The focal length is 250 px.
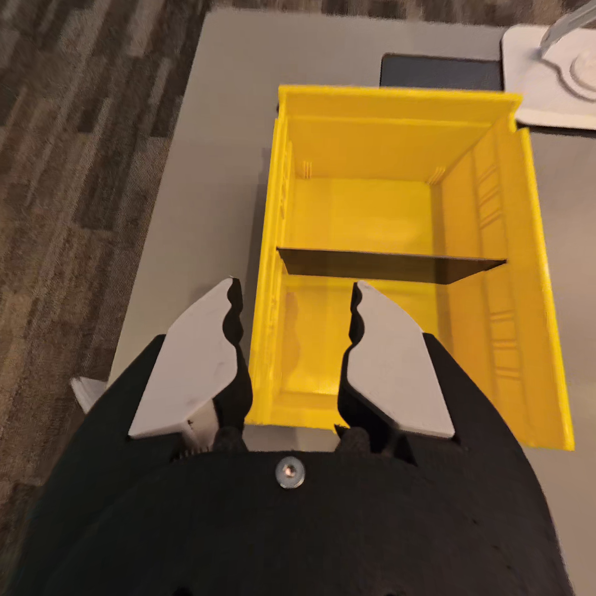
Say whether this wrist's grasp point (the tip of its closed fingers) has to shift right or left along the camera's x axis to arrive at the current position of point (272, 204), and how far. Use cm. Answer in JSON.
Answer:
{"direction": "left", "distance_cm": 2.1}

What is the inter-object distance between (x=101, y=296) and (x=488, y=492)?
4.377 feet

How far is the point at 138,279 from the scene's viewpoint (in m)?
0.297

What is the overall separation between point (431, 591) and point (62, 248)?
1.537 meters

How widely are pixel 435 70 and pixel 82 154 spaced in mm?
1559

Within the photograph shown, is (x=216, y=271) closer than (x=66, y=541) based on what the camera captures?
No

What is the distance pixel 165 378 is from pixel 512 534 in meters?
0.085

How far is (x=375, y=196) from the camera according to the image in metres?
0.312

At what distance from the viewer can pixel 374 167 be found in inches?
11.75

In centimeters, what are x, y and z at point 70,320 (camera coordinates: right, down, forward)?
(-94.7, 9.4, 104.0)

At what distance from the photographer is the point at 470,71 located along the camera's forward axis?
35.1 centimetres

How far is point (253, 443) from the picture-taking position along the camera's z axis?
10.15 inches

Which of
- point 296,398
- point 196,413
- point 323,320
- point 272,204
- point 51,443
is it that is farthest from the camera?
point 51,443

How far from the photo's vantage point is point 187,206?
31.6cm

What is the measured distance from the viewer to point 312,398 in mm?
248

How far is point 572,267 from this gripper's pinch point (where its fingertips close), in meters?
0.349

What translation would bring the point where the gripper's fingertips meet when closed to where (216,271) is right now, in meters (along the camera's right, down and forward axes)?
(-0.097, -0.022, 0.154)

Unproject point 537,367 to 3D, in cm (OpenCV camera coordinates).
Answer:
(17.4, 5.1, 18.2)

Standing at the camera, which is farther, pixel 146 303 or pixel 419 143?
pixel 146 303

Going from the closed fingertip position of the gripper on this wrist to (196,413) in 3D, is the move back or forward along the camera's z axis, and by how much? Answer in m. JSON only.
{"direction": "back", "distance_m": 0.079}

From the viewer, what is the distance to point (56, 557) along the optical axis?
43 mm

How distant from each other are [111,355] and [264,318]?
110.8cm

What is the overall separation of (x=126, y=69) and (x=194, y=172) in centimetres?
163.6

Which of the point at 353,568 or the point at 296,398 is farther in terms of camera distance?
the point at 296,398

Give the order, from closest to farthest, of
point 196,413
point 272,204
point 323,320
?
point 196,413 < point 272,204 < point 323,320

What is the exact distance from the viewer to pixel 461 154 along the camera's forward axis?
0.894ft

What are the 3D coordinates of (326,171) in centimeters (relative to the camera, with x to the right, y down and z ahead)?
(3.5, -15.6, 31.0)
